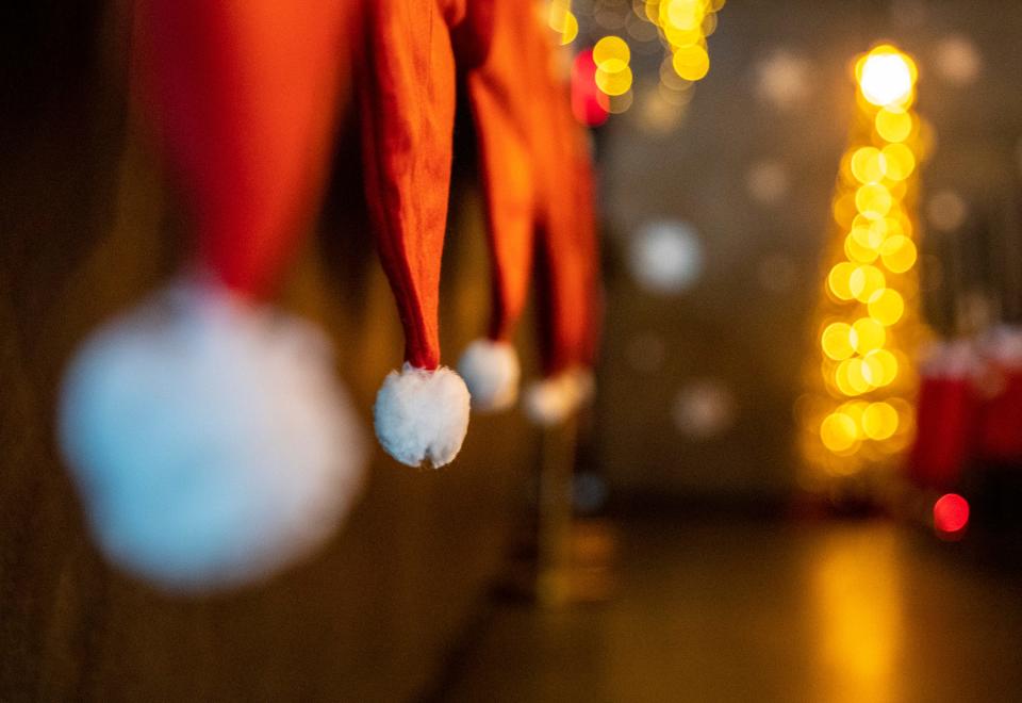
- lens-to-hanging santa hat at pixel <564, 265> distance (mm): 1217
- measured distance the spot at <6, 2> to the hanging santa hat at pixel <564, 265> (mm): 513
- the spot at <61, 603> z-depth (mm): 869
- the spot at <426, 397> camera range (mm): 895
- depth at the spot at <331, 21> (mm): 894
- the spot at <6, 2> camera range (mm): 849
